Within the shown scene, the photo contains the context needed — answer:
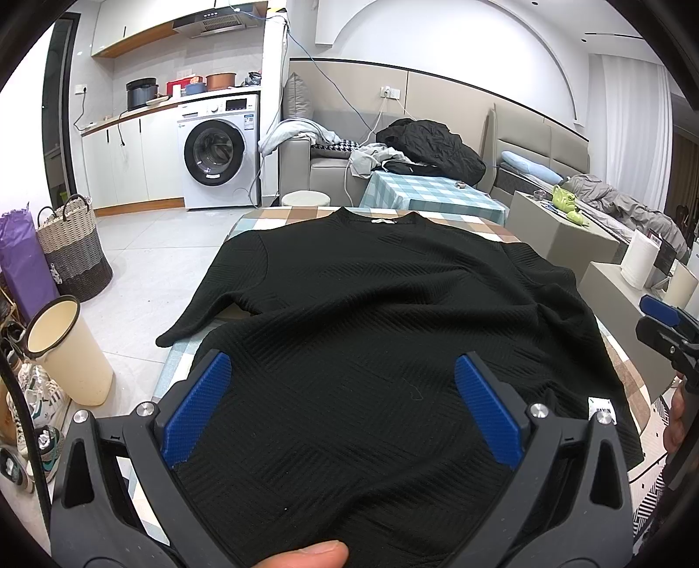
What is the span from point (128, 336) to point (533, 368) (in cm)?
135.2

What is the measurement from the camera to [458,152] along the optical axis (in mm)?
1766

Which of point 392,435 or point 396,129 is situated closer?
point 392,435

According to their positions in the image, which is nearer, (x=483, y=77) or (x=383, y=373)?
(x=383, y=373)

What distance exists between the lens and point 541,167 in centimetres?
226.7

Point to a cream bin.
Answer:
(70, 350)

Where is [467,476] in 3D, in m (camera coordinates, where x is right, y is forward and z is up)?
(0.117, 0.178, -0.186)

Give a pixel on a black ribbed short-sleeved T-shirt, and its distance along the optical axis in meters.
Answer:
[376,297], 0.370 meters

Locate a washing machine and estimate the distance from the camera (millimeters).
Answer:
(219, 153), 1865 millimeters

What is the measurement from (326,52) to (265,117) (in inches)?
45.68

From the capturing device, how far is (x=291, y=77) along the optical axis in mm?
1668

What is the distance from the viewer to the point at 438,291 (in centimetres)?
42.0

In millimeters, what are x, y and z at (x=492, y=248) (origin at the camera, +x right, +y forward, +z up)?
(362, 575, 65)

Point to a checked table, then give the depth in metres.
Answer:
(280, 216), 0.683 metres

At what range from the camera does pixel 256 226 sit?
2.039 feet

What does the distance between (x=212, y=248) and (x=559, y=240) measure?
1.83 metres

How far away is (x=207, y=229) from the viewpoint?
1.77m

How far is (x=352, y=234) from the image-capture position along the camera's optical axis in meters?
0.59

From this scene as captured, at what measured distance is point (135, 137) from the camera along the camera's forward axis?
172.9 cm

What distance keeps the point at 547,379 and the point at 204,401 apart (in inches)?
14.96

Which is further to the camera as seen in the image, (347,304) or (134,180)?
(134,180)

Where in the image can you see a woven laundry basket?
(74, 249)
